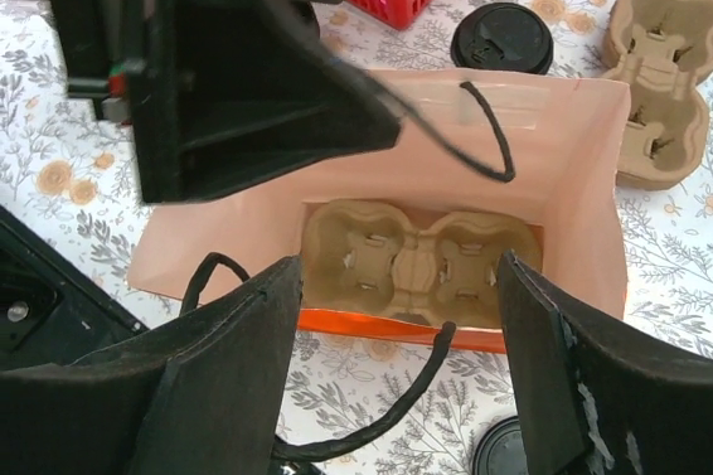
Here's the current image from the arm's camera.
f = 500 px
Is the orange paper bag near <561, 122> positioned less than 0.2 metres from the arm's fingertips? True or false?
True
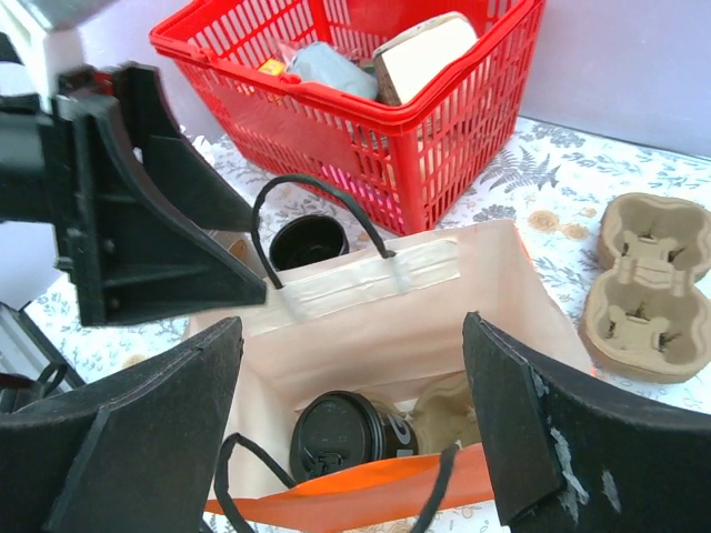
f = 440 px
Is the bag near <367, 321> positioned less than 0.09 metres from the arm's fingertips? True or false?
False
